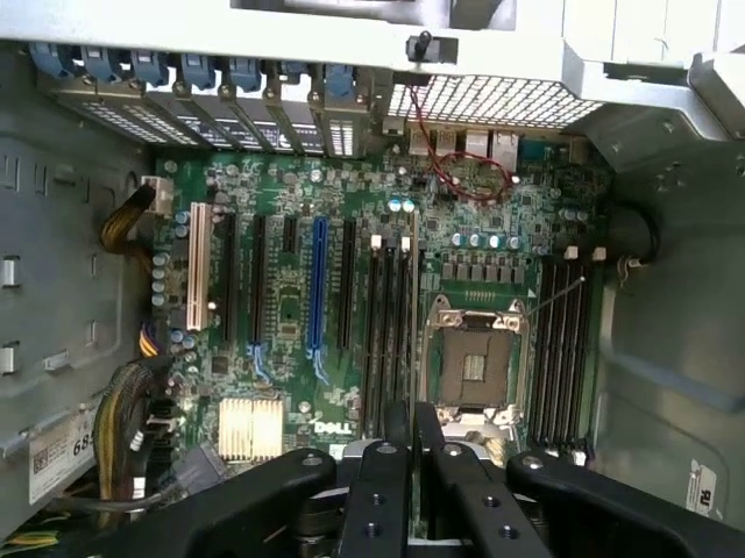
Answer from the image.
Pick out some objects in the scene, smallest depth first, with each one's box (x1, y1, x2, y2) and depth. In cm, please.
- black cable bundle: [50, 357, 171, 528]; 24.5 cm
- black cable bundle: [100, 185, 156, 272]; 25.3 cm
- black cable bundle: [613, 200, 661, 266]; 29.2 cm
- red wire: [409, 87, 512, 202]; 31.0 cm
- white PCI slot: [186, 202, 212, 331]; 31.2 cm
- black RAM slot: [282, 216, 298, 253]; 31.7 cm
- blue PCIe slot: [307, 217, 329, 385]; 31.9 cm
- black RAM slot: [218, 214, 240, 346]; 32.0 cm
- black RAM slot: [249, 216, 267, 344]; 32.2 cm
- black RAM slot: [338, 220, 356, 350]; 32.4 cm
- green computer motherboard: [154, 140, 611, 464]; 32.5 cm
- beige heatsink: [218, 399, 283, 462]; 32.5 cm
- black RAM slot: [388, 251, 410, 399]; 32.6 cm
- black RAM slot: [360, 250, 379, 437]; 32.9 cm
- black RAM slot: [370, 249, 396, 436]; 33.0 cm

